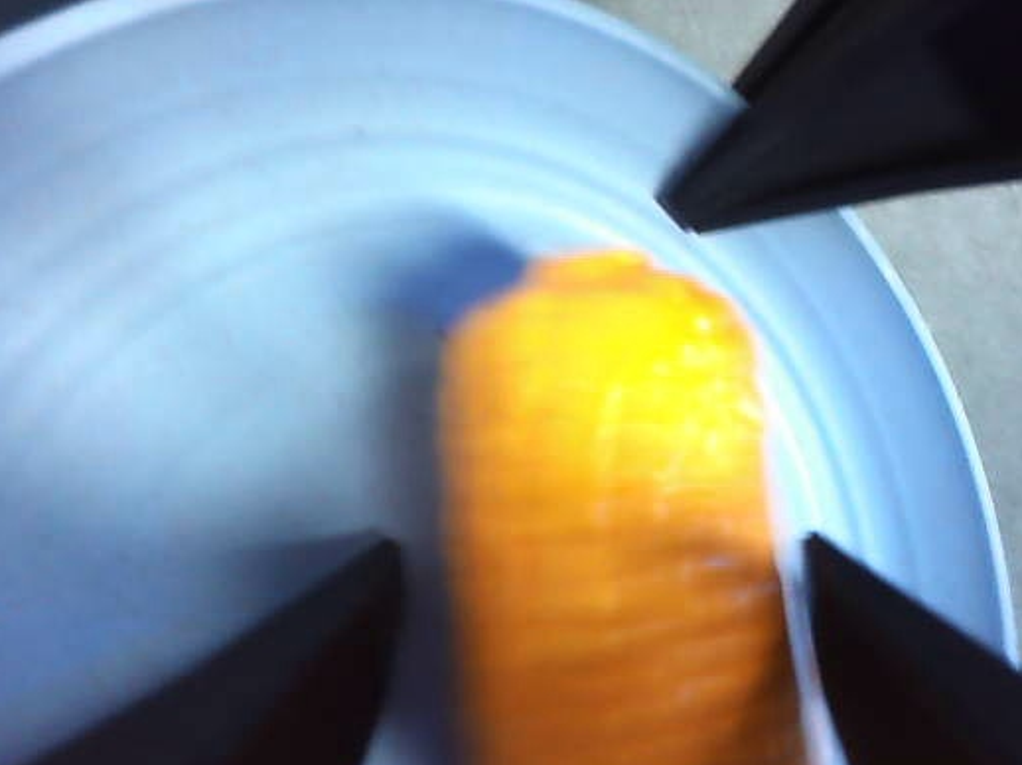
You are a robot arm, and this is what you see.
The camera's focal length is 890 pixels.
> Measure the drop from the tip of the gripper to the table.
About 0.110 metres.
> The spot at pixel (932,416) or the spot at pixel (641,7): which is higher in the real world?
The spot at pixel (932,416).
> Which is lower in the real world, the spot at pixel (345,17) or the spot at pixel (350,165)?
The spot at pixel (350,165).
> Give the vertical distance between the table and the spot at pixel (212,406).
About 0.090 metres.
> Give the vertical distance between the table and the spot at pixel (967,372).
About 0.000 metres.
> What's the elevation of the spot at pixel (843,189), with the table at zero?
About 0.126 metres.
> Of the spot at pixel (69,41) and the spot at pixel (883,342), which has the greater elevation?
The spot at pixel (69,41).
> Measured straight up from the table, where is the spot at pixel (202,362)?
About 0.091 metres.
